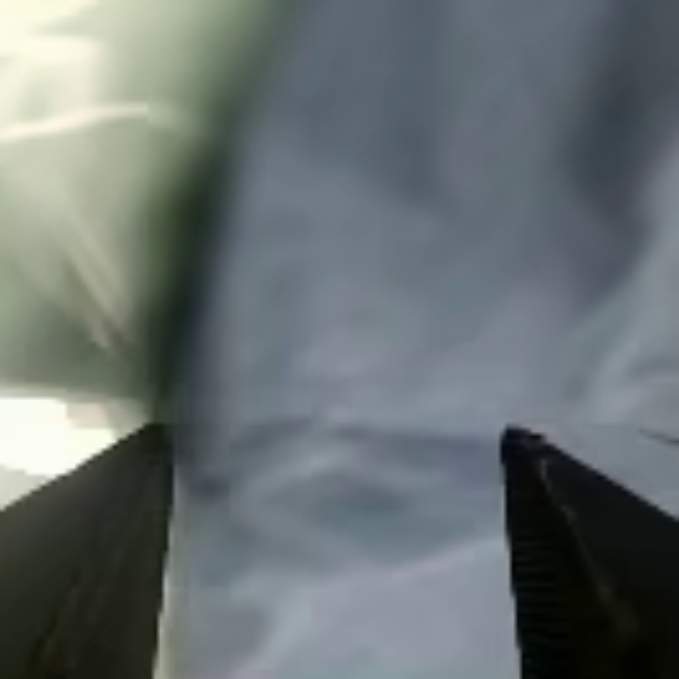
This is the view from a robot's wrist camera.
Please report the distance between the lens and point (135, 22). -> 0.136 m
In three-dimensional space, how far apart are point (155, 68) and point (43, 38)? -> 0.014 m
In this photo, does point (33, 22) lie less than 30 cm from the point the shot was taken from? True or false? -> true
